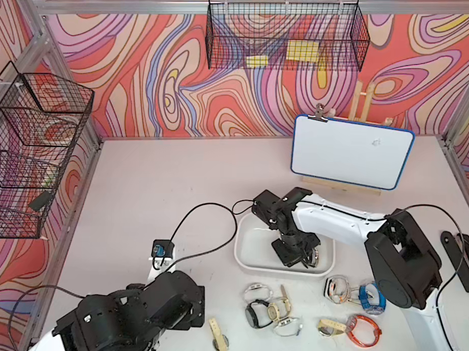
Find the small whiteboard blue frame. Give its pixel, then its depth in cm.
(314, 143), 101.0 cm
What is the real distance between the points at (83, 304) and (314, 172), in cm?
74.4
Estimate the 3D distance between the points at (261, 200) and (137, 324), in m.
0.386
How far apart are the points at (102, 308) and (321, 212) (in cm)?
37.7
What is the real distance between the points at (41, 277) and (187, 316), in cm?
64.9
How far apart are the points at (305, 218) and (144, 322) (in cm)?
33.1
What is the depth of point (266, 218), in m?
0.815
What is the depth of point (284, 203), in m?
0.736
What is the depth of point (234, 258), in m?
0.892
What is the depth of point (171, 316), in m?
0.512
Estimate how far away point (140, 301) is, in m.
0.512
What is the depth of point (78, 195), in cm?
114.7
